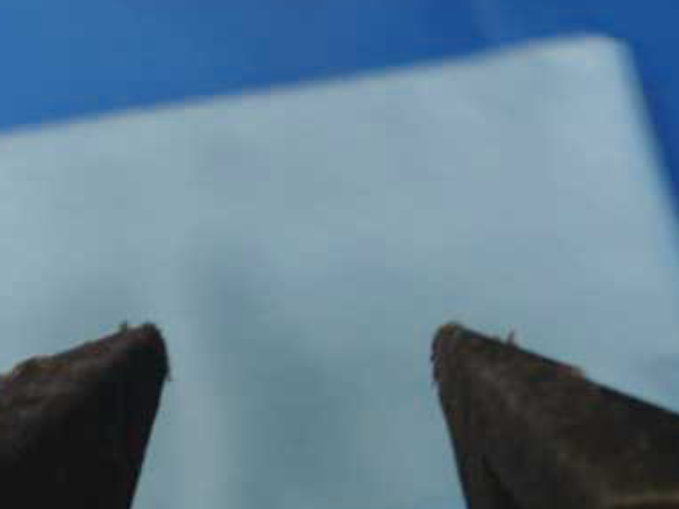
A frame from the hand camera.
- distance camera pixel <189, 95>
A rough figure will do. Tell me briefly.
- From the viewpoint of this photo, pixel <189, 95> is 38 cm away.
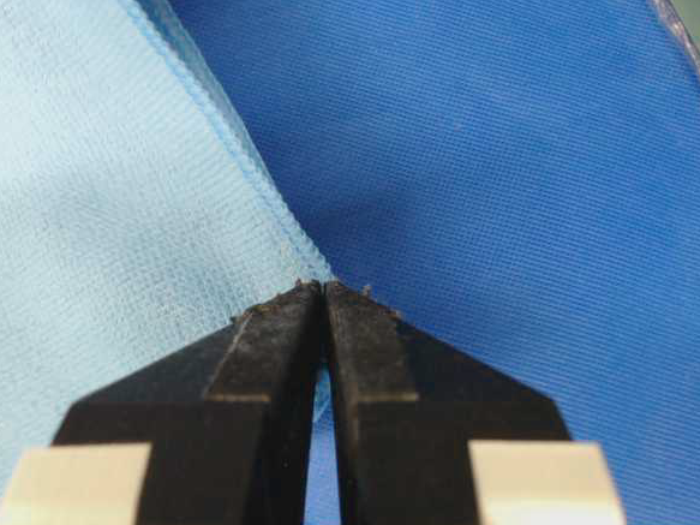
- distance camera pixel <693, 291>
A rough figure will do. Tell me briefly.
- From the viewpoint of this photo, pixel <693, 291> is 22 cm away.
